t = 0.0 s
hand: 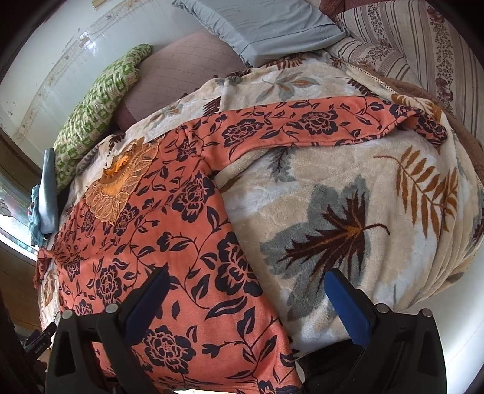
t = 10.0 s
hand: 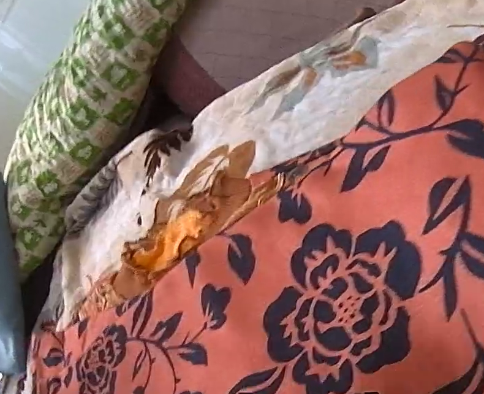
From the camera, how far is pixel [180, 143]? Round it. 0.46 metres.
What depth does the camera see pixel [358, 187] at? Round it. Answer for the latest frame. 0.17 metres.
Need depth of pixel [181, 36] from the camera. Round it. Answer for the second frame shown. 0.48 metres.
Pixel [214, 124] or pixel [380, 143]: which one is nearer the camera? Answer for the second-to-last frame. Pixel [380, 143].
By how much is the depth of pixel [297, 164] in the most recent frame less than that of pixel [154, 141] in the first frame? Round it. 0.14 metres.
